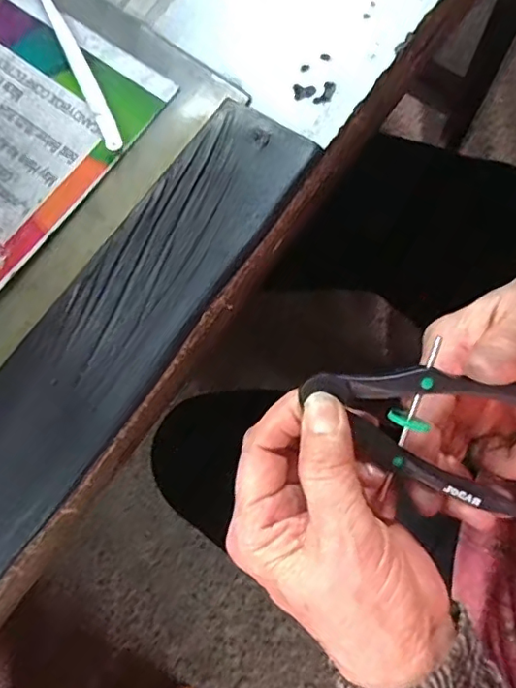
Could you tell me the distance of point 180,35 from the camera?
25.9 cm

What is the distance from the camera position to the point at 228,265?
217 millimetres

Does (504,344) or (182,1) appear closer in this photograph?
(504,344)

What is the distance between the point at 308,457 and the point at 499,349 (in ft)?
0.288

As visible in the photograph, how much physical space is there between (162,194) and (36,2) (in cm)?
13.1

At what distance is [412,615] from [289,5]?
273 mm

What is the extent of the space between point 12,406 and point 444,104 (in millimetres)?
717

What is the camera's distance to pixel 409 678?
19.0 cm

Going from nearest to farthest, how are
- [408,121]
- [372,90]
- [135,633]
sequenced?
[372,90] < [135,633] < [408,121]

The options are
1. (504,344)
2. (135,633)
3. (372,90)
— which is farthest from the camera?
(135,633)

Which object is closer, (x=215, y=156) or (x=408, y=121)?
(x=215, y=156)

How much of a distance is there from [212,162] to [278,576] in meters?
0.166

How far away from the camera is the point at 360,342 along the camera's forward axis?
2.885 ft

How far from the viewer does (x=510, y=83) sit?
101.1 centimetres

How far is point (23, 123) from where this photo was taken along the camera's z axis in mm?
250

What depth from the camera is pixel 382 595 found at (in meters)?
0.191

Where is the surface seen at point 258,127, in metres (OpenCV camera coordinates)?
(0.000, -0.090, 0.229)

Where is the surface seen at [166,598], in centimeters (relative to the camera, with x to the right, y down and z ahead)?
(-13.7, 38.1, 80.8)

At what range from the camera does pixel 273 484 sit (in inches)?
8.76

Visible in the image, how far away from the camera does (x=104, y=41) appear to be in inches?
10.20

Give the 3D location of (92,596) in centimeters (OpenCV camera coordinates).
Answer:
(-24.4, 37.4, 80.1)

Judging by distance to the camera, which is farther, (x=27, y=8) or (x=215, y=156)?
(x=27, y=8)

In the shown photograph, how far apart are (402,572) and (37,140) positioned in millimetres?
237
